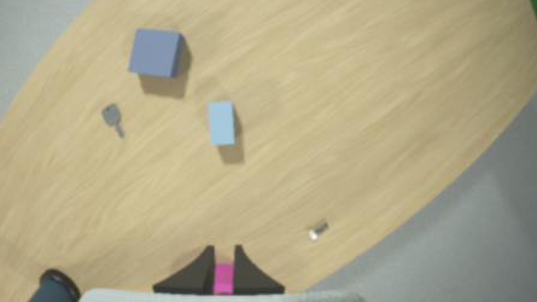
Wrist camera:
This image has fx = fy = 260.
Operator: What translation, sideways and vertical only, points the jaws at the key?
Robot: Correction is 15.2 centimetres left and 6.2 centimetres up.
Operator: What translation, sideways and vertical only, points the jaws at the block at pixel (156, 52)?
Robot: Correction is 8.1 centimetres left and 13.3 centimetres up.
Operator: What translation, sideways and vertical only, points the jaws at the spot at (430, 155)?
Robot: Correction is 29.9 centimetres right and 0.9 centimetres up.
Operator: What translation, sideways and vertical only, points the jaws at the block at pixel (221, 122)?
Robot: Correction is 1.1 centimetres left and 5.2 centimetres up.
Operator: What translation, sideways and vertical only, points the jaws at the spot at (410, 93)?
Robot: Correction is 24.6 centimetres right and 9.7 centimetres up.
